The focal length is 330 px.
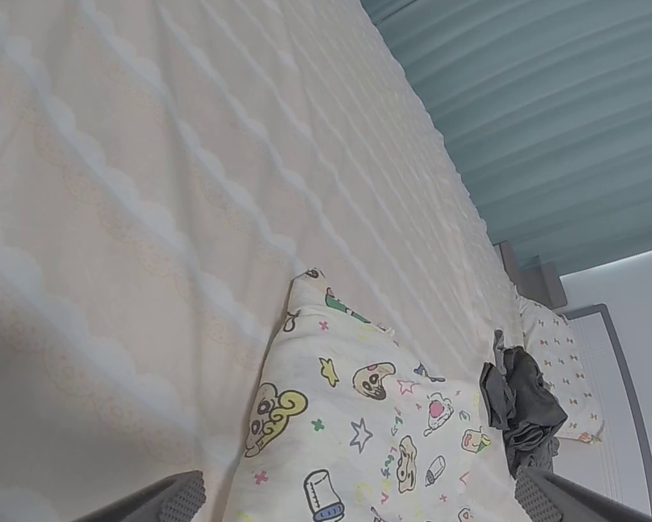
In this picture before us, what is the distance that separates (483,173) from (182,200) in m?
1.574

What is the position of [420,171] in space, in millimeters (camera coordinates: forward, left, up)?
(729, -209, 204)

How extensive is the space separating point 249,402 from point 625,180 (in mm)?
1903

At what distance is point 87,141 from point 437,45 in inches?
54.57

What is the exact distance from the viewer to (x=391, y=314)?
382 millimetres

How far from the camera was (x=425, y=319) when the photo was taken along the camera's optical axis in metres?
0.460

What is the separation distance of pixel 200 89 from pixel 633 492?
168.9cm

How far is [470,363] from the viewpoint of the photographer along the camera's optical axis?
0.564m

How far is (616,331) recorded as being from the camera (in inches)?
50.38

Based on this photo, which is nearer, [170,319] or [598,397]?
[170,319]

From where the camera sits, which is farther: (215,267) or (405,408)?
(405,408)

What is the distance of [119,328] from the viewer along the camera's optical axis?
0.492 feet

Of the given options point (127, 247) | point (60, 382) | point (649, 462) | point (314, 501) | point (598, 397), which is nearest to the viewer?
point (60, 382)

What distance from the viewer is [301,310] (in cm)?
23.6

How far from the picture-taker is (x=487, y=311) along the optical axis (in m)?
0.802

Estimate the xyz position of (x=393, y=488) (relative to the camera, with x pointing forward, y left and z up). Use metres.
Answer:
(0.213, -0.049, -0.171)

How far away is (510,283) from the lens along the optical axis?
140.1 centimetres

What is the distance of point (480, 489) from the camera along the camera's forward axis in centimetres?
42.9

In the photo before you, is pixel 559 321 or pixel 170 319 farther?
pixel 559 321

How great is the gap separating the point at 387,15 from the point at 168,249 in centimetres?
136.9

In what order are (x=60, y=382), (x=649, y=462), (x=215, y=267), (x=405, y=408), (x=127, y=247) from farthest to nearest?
(x=649, y=462) > (x=405, y=408) > (x=215, y=267) > (x=127, y=247) > (x=60, y=382)

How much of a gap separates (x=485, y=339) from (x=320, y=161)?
1.854 ft

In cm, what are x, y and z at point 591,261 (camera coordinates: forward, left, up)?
(163.7, -157.4, 4.9)
